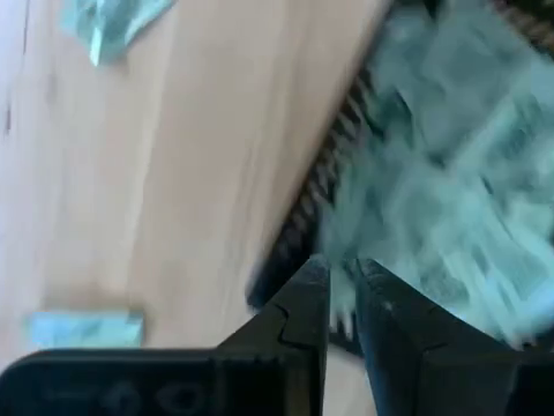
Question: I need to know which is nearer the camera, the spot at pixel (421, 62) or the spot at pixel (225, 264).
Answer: spot at pixel (421, 62)

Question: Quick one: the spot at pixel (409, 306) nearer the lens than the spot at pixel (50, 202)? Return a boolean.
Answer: true

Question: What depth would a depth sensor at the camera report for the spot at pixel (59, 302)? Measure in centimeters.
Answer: 21.9

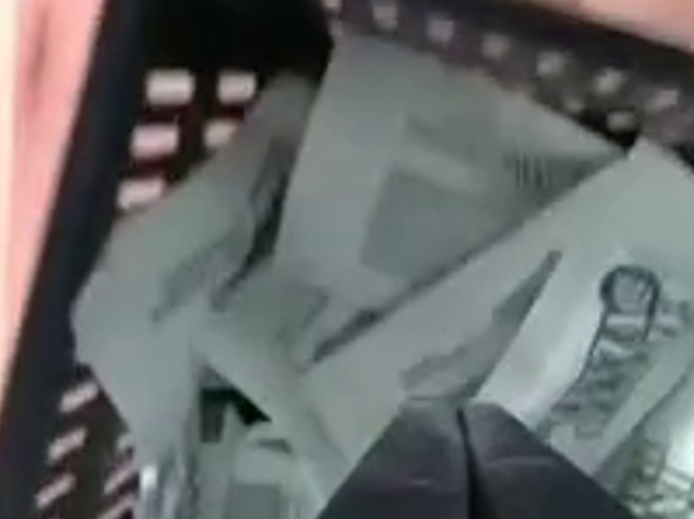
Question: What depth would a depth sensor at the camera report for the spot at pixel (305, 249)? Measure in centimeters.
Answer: 16.2

